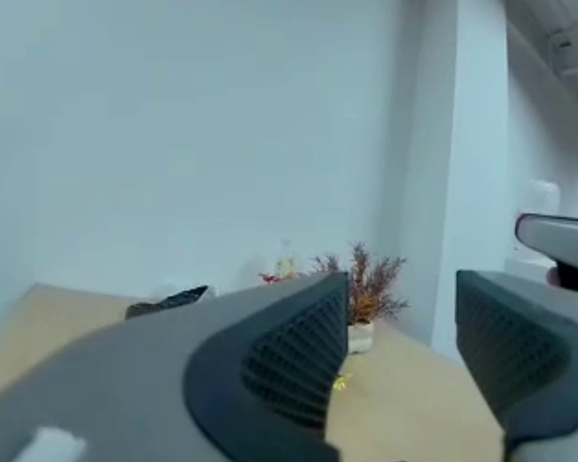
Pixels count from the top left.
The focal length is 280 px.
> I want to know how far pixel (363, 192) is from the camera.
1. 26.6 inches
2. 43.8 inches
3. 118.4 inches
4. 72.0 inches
2
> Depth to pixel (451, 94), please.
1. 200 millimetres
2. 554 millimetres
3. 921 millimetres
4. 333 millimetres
3
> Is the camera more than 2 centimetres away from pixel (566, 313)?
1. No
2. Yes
2
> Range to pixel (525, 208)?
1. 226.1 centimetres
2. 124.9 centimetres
2
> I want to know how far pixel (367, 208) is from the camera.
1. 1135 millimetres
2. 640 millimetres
1
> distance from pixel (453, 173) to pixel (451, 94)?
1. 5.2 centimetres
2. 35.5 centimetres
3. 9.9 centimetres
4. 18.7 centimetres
2
